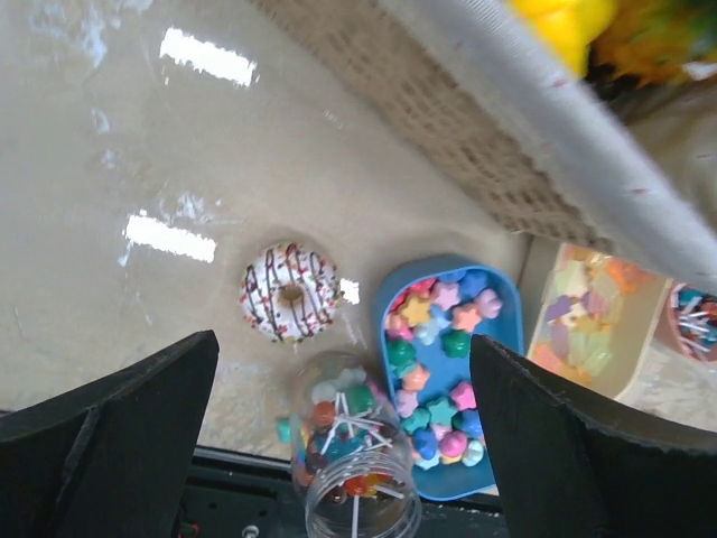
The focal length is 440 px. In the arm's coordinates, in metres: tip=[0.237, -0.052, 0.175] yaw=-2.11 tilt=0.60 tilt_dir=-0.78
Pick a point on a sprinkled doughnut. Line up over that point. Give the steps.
Sprinkled doughnut: pixel (289, 285)
Spot straight below the gripper: (313, 251)
Error right in the image ~ -0.017 m
Error up in the image ~ -0.022 m
Image right, in the arm's axes = (cos(yaw), sin(yaw)) = (cos(-2.11), sin(-2.11)) = (-0.513, -0.858)
Image up, in the arm's axes = (-sin(yaw), cos(yaw)) = (0.858, -0.513)
Move = error right * image right + error up * image up = -0.017 * (-0.513, -0.858) + (-0.022) * (0.858, -0.513) = (-0.010, 0.026) m
Goal = tip + move = (0.237, -0.052) + (-0.010, 0.026) = (0.227, -0.026) m
Length of the move = sqrt((-0.010)**2 + 0.026**2) = 0.028 m
Already lined up (within 0.02 m)? 0.028 >= 0.02, so no
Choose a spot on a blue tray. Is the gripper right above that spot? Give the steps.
Blue tray: pixel (444, 482)
Spot straight below the gripper: (313, 251)
Error right in the image ~ 0.102 m
Error up in the image ~ -0.195 m
Image right, in the arm's axes = (cos(yaw), sin(yaw)) = (cos(-2.11), sin(-2.11)) = (-0.513, -0.858)
Image up, in the arm's axes = (-sin(yaw), cos(yaw)) = (0.858, -0.513)
Move = error right * image right + error up * image up = 0.102 * (-0.513, -0.858) + (-0.195) * (0.858, -0.513) = (-0.220, 0.013) m
Goal = tip + move = (0.237, -0.052) + (-0.220, 0.013) = (0.017, -0.039) m
Length of the move = sqrt((-0.220)**2 + 0.013**2) = 0.220 m
Lined up (within 0.02 m)? 0.220 >= 0.02, so no
